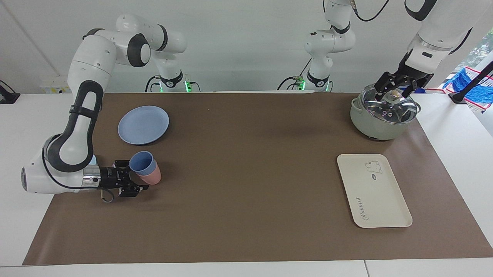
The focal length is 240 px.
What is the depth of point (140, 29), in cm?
86.3
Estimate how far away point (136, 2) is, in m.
1.44
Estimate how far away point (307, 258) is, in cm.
79.1
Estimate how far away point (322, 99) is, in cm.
122.1
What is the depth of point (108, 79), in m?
0.74
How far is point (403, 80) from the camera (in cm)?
66.4
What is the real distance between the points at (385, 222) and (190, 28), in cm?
155.6
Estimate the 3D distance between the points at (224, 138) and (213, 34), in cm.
91.4
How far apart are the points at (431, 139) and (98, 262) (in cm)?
144.6
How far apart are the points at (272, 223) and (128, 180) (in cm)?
53.6
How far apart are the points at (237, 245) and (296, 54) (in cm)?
145.2
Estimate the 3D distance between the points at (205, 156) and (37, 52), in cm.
159.8
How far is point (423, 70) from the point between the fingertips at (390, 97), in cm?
19.9
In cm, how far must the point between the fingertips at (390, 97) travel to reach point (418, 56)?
20.8
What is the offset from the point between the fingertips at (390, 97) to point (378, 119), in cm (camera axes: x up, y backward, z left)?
-4.6, -24.7, -10.0
